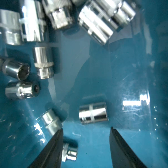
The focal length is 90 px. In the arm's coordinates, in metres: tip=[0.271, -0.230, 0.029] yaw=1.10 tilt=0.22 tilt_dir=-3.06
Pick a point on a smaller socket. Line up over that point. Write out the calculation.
Smaller socket: at (70, 152)
Spot straight below the gripper: (88, 124)
Offset right in the picture ≈ -0.022 m
Offset up in the picture ≈ -0.038 m
Picture right, in the arm's axes = (cos(yaw), sin(yaw)) = (cos(1.10), sin(1.10)) = (0.454, 0.891)
Picture up, in the arm's axes = (-sin(yaw), cos(yaw)) = (-0.891, 0.454)
Move = offset right · picture right + offset up · picture up = -0.022 · (0.454, 0.891) + (-0.038) · (-0.891, 0.454) = (0.024, -0.037) m
New position = tip + move = (0.271, -0.230) + (0.024, -0.037) = (0.295, -0.267) m
Length of the move = √(0.024² + (-0.037)²) = 0.044 m
Already lined up (within 0.02 m)? 0.044 ≥ 0.02, so no
